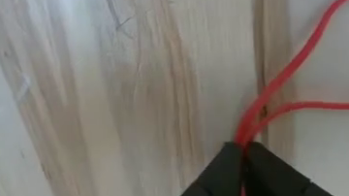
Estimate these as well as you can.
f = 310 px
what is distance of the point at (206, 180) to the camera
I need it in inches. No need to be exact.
The point at (206, 180) appears at a camera distance of 3 inches.
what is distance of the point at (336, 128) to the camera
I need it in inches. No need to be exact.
Measured from the camera, the point at (336, 128) is 3 inches away.
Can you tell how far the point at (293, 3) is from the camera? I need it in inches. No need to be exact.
From the lens, the point at (293, 3) is about 3 inches away.
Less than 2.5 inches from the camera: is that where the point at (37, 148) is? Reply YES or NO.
NO
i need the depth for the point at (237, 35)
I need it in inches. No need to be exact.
The distance between the lens and the point at (237, 35) is 3 inches.
